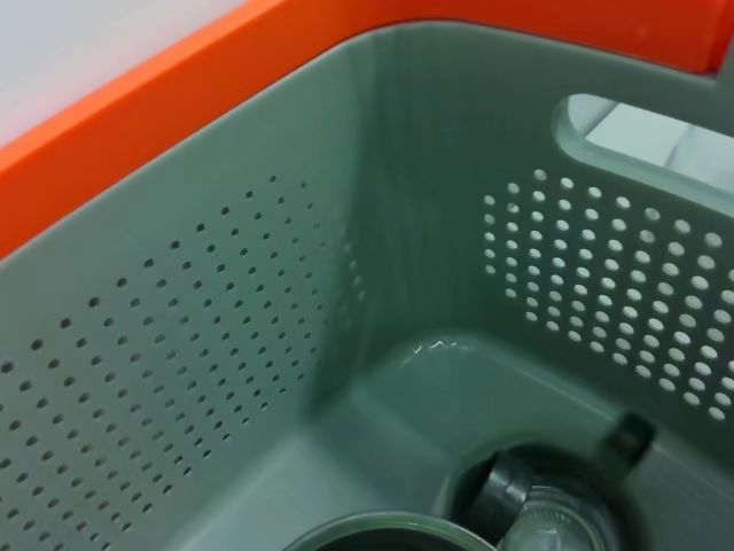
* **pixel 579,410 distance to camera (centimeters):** 31.6
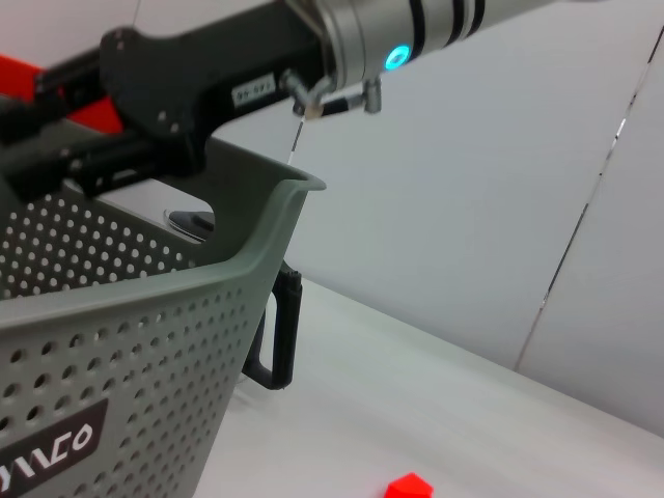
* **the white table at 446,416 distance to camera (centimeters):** 59.9
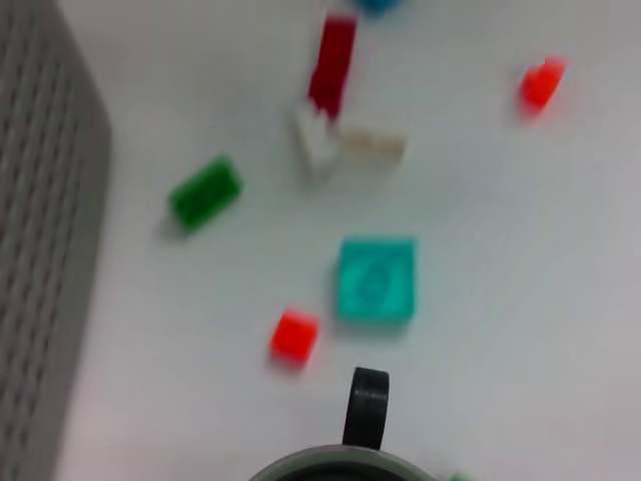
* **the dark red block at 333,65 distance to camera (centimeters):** 31.4
